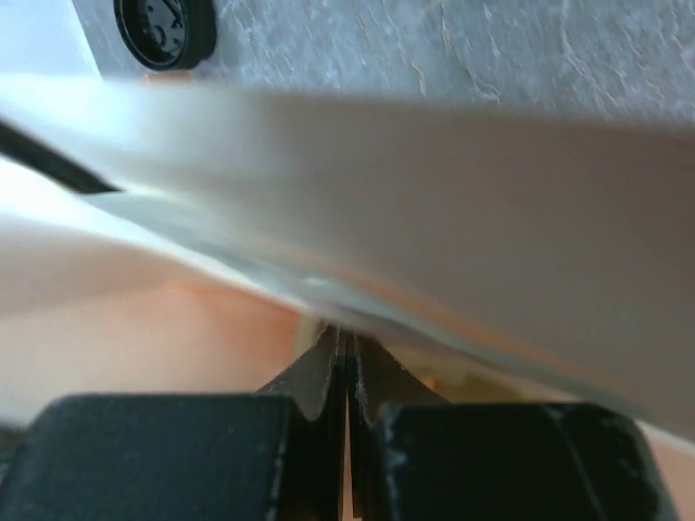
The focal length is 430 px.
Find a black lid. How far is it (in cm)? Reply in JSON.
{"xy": [169, 35], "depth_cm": 40.4}
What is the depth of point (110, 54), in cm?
58.1
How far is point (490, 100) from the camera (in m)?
0.261
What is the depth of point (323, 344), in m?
0.104
